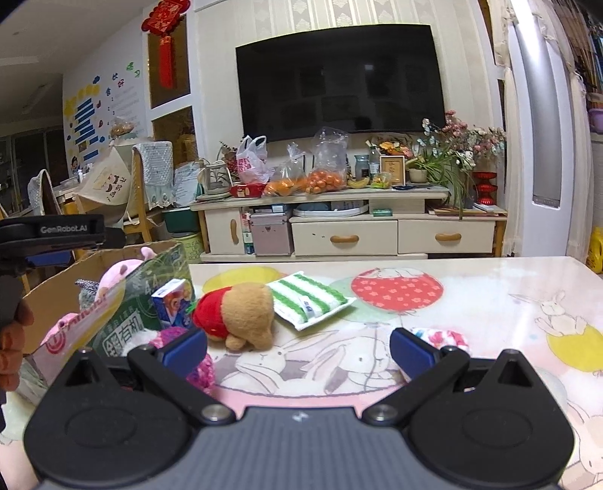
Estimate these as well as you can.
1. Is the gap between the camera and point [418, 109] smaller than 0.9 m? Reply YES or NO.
NO
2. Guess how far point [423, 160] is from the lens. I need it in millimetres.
1293
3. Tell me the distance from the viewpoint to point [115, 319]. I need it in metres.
0.239
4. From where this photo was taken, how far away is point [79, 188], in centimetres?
115.9
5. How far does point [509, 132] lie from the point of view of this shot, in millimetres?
969
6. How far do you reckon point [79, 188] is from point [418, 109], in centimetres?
187.6
